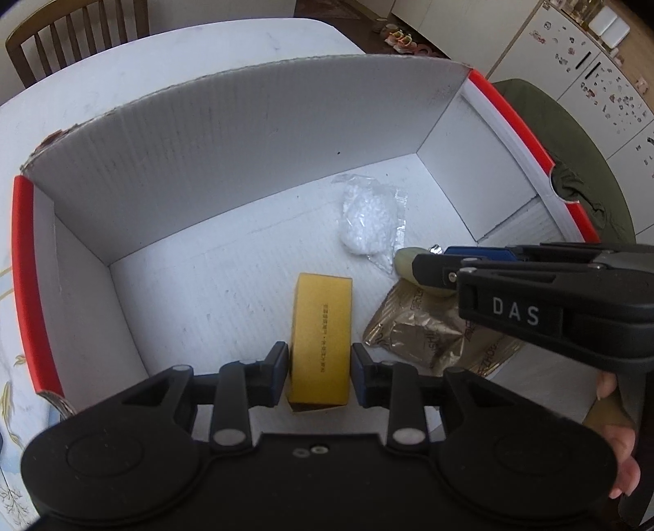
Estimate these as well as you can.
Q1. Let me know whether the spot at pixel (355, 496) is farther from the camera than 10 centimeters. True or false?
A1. False.

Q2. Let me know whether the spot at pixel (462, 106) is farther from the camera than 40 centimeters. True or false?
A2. False.

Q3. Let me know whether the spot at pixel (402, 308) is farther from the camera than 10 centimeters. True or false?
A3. True.

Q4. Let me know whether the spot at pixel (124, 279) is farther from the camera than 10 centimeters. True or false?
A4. True.

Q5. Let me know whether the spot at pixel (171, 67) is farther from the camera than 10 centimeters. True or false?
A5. True.

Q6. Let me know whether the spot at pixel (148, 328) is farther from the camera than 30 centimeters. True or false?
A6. False.

